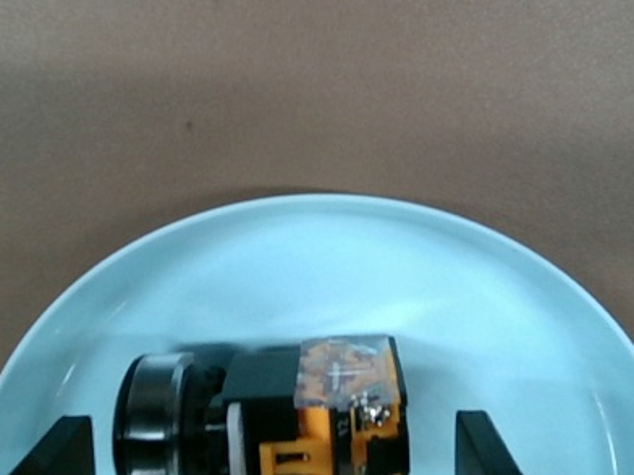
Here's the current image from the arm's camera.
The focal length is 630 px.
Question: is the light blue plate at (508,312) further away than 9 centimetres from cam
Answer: yes

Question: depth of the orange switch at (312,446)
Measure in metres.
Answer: I'd estimate 0.140 metres.

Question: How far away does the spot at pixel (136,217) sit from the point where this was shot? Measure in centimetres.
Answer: It's roughly 16.6 centimetres from the lens.

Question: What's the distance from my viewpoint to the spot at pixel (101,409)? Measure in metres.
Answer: Maybe 0.179 metres.

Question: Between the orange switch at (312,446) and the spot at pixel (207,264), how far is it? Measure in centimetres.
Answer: approx 5.5 centimetres

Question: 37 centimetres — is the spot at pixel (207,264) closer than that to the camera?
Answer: yes

